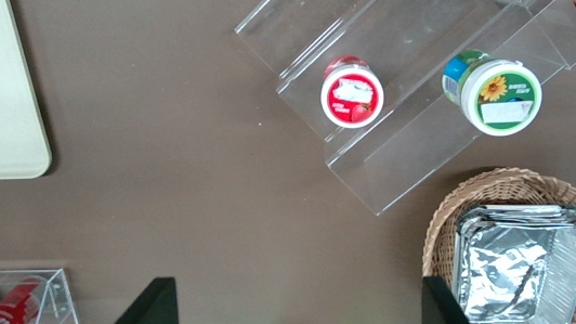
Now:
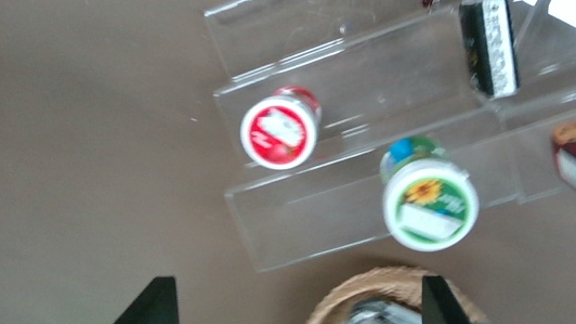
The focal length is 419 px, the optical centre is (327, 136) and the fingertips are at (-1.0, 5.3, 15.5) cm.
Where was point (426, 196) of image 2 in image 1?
[497, 91]
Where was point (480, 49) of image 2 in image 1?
out of view
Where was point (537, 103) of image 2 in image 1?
out of view
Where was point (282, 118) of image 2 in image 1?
[351, 84]
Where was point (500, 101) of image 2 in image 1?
out of view
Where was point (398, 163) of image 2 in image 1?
[460, 78]
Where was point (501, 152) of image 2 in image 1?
[535, 35]
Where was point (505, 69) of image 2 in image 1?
out of view
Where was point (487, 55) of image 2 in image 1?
out of view
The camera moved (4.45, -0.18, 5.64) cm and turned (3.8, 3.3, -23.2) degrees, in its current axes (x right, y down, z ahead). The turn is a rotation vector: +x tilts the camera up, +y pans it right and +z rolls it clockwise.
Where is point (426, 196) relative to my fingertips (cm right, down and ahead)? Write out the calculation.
Same point in image 1: (497, 91)
Lens distortion: small
Without the rotation = (497, 91) rotated by (-3.8, -3.3, 23.2) degrees = (469, 183)
Shift in x = 469 - 426 = 43 px
Pixels from centre = 469 - 327 = 142 px
Depth = (focal length * move right - pixels from centre * move ahead) / shift = (419 * 4.45 - 142 * 5.64) / 43 = (1864.55 - 800.88) / 43 = 1063.67 / 43 = 24.7 cm
Right of the camera = (x - centre x) * depth / focal length = (426 - 327) * 24.7 / 419 = 5.8 cm
Down from the camera = (y - centre y) * depth / focal length = (196 - 136) * 24.7 / 419 = 3.5 cm
From the fingertips = (right, down, depth) - fingertips = (5.8, 3.5, 24.7) - (-1.0, 5.3, 15.5) = (6.8, -1.8, 9.2) cm
Between the fingers? no
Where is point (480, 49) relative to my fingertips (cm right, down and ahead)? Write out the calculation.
Same point in image 1: out of view, so can't triangulate
Depth ≈ 31.9 cm
Right of the camera = (x - centre x) * depth / focal length = (480 - 327) * 31.9 / 419 = 11.6 cm
Down from the camera = (y - centre y) * depth / focal length = (49 - 136) * 31.9 / 419 = -6.6 cm
From the fingertips = (right, down, depth) - fingertips = (11.6, -6.6, 31.9) - (-1.0, 5.3, 15.5) = (12.6, -11.9, 16.4) cm
Between the fingers? no
